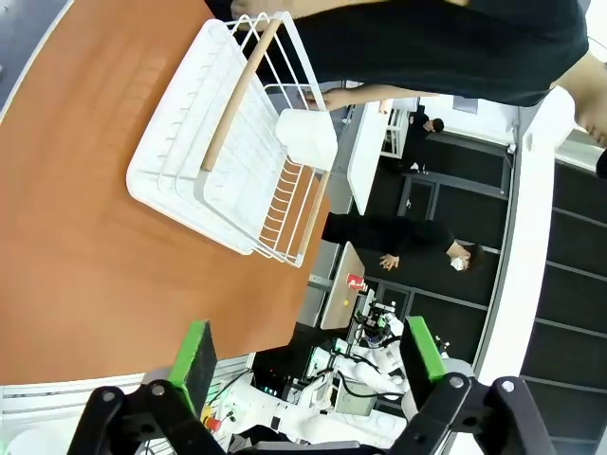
Input: The surface at (x=520, y=133) and the terracotta table at pixel (x=66, y=247): distance? A rough figure will do. Write numbers in words.
Output: five thousand five hundred six millimetres
Input: Compute the depth of the terracotta table at pixel (x=66, y=247) in camera coordinates. A rough figure will do. Write numbers in words.
Output: three hundred forty-three millimetres
Input: How much greater is the camera distance to the surface at (x=293, y=272) than to the surface at (x=254, y=219)? A rough figure will do. Write numbers in words.
Output: three hundred forty-two millimetres
Input: Tell me the distance from the viewpoint to the surface at (x=574, y=145). A rough figure will do. Write numbers in words.
Output: three thousand nine hundred twenty-seven millimetres
Input: In terms of distance from the camera, does the surface at (x=520, y=133) exceed the surface at (x=51, y=90)?
Output: yep
Input: distance from camera to the surface at (x=18, y=275)? A rough figure will do. Write numbers in words.
Output: two hundred eighty millimetres
Input: I need to know: is the surface at (x=40, y=205) over 500 millimetres from the camera?
Output: nope
Input: I want to know how far the surface at (x=293, y=272) is from the surface at (x=18, y=275). A rough figure will do. Write numbers in words.
Output: eight hundred ninety-two millimetres
